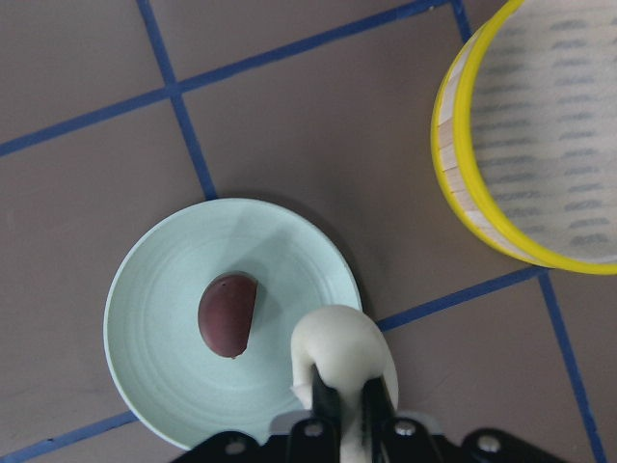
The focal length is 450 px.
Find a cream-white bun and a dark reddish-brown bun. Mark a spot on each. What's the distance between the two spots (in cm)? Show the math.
Cream-white bun: at (339, 352), depth ≈ 15.2 cm
Dark reddish-brown bun: at (228, 313), depth ≈ 32.6 cm
Gap across the image ≈ 7.3 cm
Depth gap = 32.6 - 15.2 = 17.4 cm
Distance = √(gap across the image² + depth gap²) = √(7.3² + 17.4²) = 18.9 cm
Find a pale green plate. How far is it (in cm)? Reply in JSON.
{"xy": [155, 367], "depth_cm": 35.9}
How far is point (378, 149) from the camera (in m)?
0.37
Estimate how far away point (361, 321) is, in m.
0.17
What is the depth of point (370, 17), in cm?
36.5
